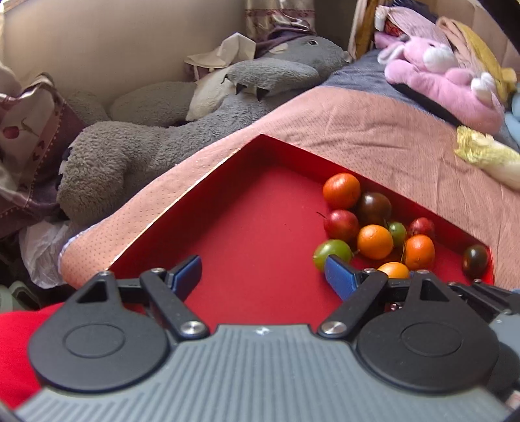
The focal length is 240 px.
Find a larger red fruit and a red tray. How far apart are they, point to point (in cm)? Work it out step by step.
Larger red fruit: at (342, 189), depth ≈ 23.1 cm
Red tray: at (252, 218), depth ≈ 23.5 cm
Offset across the image ≈ 9.3 cm
Depth offset = 23.5 - 23.1 = 0.4 cm
Total distance = sqrt(offset across the image^2 + depth offset^2) = sqrt(9.3^2 + 0.4^2) = 9.3 cm
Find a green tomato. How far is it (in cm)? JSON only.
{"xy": [334, 246], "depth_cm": 19.1}
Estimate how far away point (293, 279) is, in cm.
19.7
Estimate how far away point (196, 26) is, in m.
0.958
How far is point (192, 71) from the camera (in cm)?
106.4
